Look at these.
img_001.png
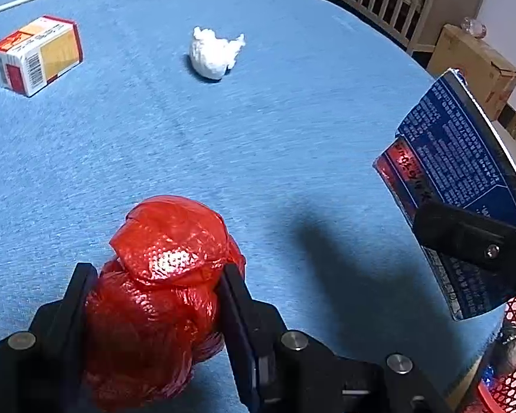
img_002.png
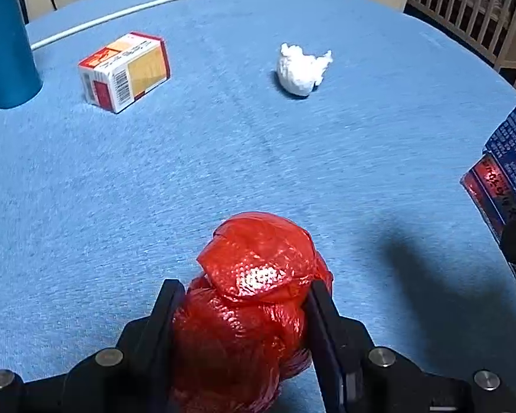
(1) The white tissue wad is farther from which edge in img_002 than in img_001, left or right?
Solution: left
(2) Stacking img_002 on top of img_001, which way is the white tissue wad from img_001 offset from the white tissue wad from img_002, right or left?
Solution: left
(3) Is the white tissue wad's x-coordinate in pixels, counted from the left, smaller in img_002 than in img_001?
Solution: no
